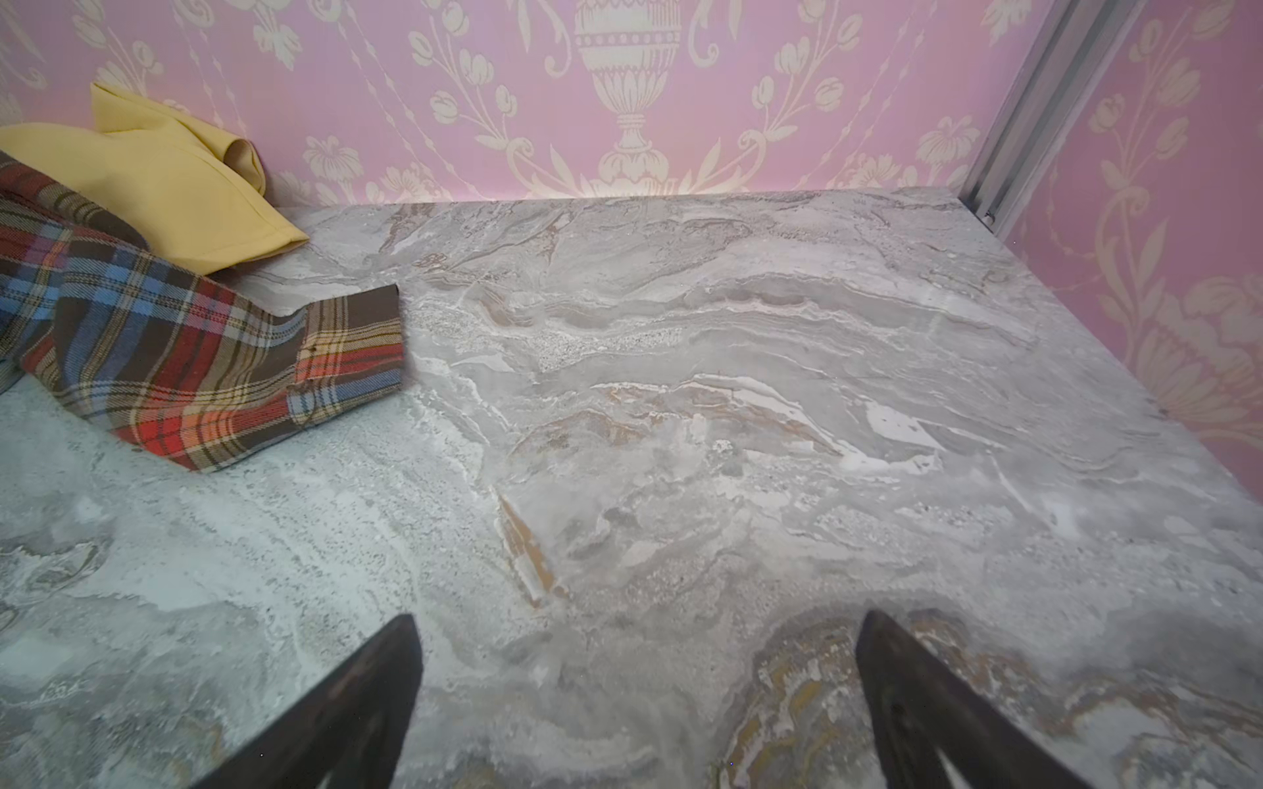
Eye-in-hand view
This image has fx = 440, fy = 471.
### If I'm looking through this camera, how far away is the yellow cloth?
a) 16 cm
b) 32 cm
b

